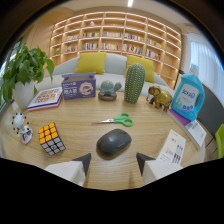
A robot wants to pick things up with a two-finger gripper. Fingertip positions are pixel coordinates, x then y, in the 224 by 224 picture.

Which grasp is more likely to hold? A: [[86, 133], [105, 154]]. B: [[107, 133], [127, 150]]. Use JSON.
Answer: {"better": "B", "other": "finger_hits_object"}

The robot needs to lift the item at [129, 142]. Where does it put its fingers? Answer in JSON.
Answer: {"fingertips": [[104, 133], [125, 154]]}

